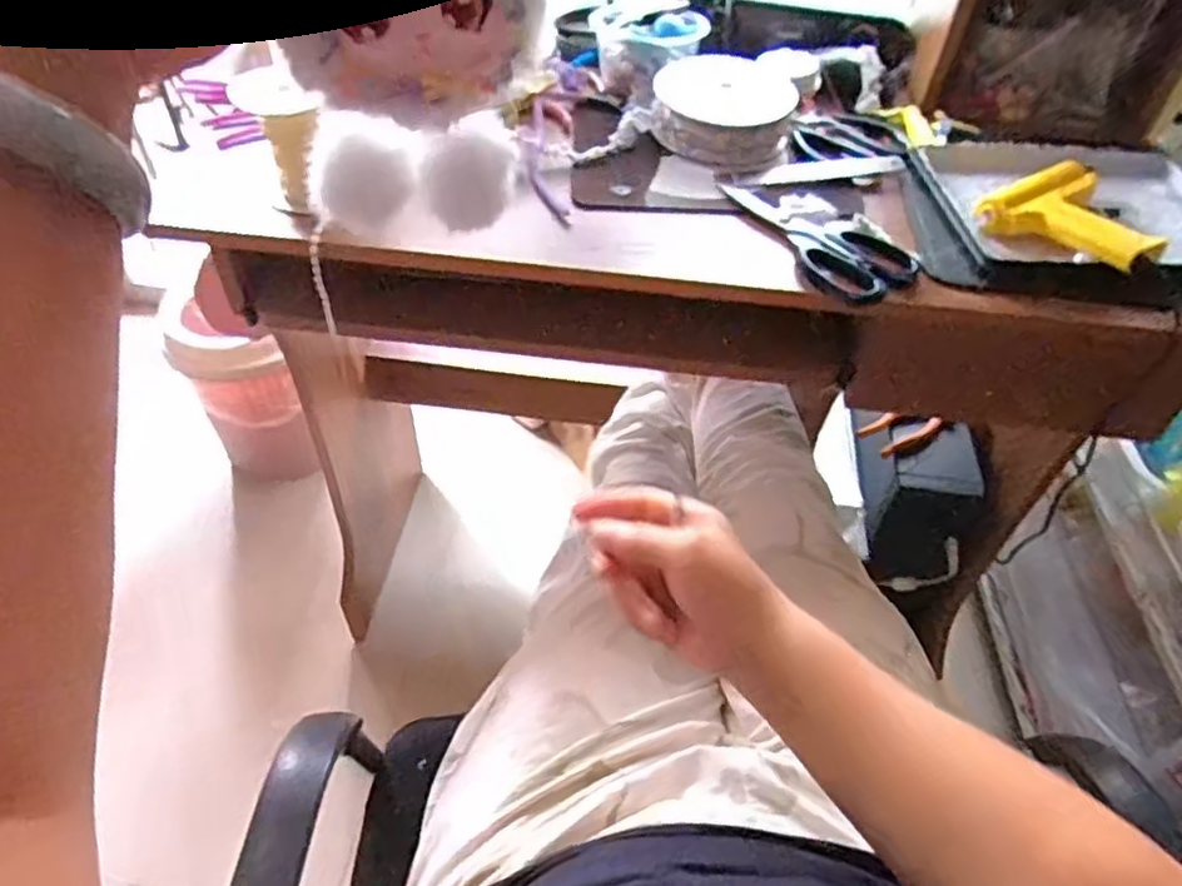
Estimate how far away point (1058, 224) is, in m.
0.595
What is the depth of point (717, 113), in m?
0.668
